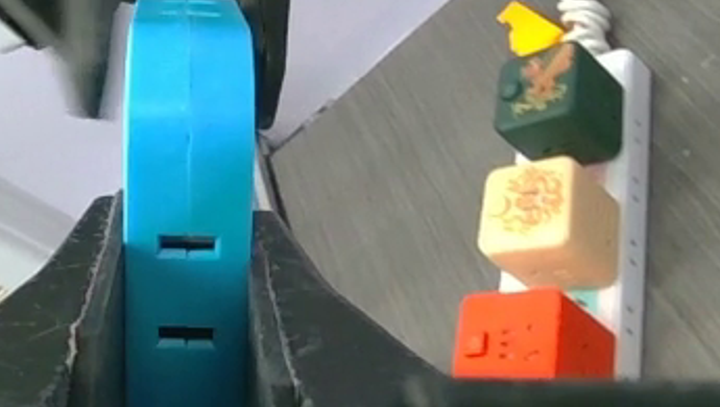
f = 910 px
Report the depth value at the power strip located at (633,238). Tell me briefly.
Depth: 562 mm.
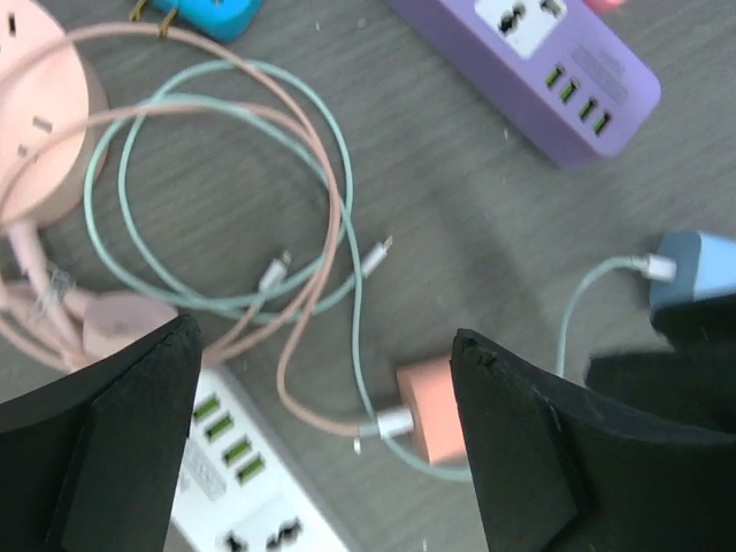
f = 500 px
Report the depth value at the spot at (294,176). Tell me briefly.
Depth: 236 mm.
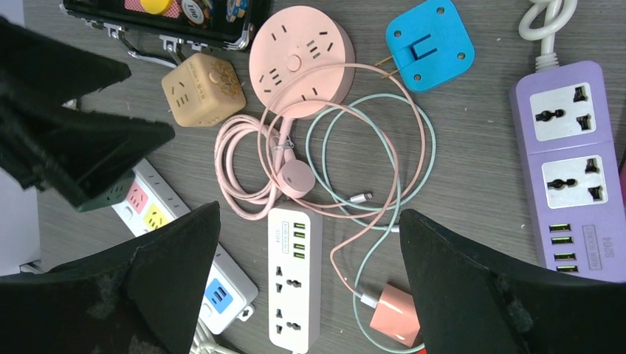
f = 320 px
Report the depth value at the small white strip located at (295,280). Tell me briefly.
Depth: 331 mm.
